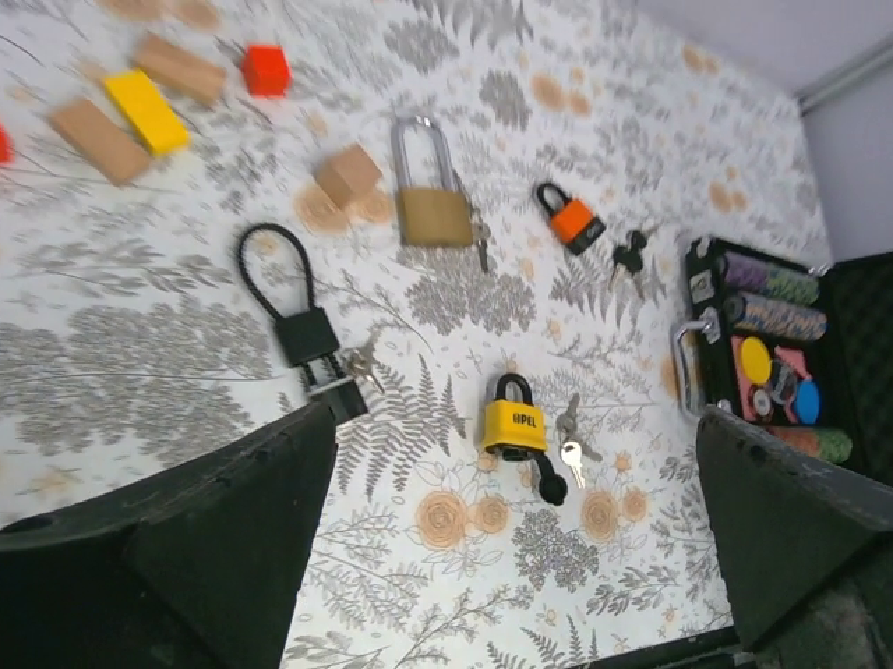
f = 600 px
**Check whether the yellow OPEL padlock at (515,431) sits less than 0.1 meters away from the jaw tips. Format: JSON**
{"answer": false}

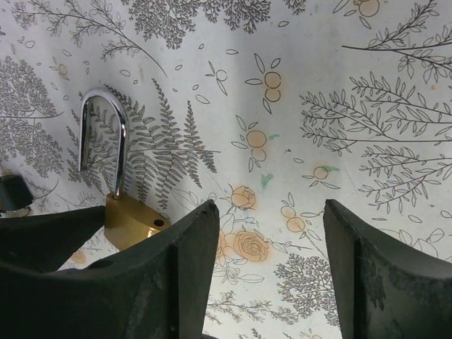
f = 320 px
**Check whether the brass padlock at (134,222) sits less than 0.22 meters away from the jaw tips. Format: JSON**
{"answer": true}

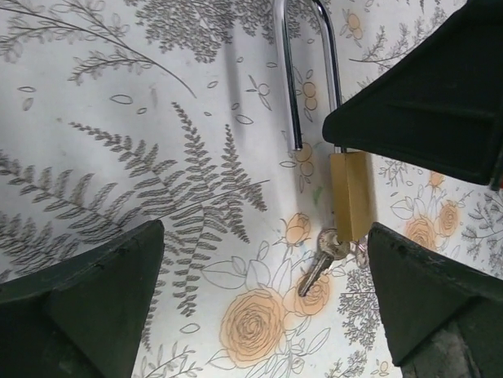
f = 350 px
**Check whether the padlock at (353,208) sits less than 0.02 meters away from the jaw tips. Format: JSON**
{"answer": false}

